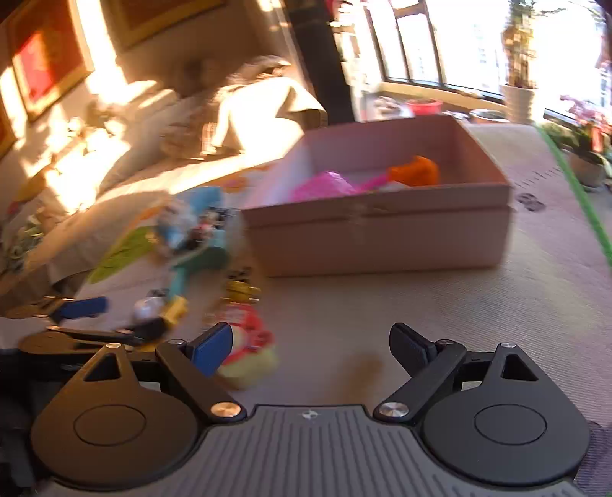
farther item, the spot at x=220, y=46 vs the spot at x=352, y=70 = spot at x=352, y=70
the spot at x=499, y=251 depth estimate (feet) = 0.6
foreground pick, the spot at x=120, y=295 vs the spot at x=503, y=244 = spot at x=503, y=244
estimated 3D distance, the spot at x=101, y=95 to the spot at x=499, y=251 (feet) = 6.8
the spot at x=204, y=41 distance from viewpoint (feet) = 4.0
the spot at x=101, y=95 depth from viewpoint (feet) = 4.0
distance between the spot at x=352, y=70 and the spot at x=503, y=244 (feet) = 5.6
